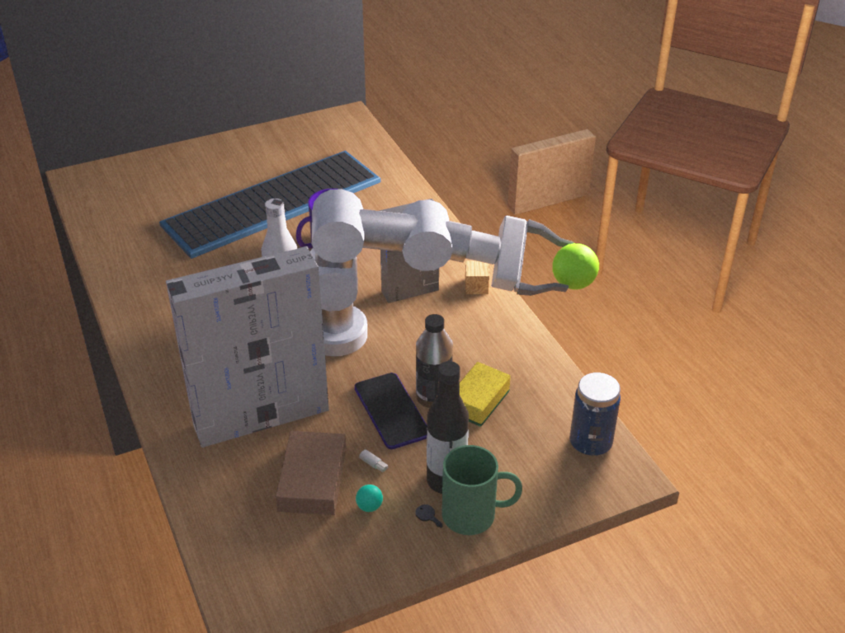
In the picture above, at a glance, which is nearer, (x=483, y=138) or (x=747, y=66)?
(x=483, y=138)

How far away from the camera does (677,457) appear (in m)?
2.88

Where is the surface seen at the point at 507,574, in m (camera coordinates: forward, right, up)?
(2.597, 0.201, -0.608)

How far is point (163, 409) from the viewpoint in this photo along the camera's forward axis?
1.78 meters

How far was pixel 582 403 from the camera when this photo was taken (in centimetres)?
165.1

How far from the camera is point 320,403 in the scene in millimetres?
1763

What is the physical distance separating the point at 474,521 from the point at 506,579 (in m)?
1.07

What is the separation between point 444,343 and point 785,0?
1.90m

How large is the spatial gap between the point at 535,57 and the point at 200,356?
322.3 cm

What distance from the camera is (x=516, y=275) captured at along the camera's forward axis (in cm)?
179.9

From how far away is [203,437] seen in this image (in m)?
1.71

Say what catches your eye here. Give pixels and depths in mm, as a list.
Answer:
- plug (373,461): 1684 mm
- phone (391,410): 1771 mm

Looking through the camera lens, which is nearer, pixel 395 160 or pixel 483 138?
pixel 395 160

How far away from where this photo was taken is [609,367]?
10.280 ft

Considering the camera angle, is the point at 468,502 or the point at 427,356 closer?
the point at 468,502

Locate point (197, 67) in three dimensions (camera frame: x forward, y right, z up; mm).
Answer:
(2304, -469, 520)

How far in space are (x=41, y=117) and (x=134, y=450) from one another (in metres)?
1.00

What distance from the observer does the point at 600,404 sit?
5.359 feet
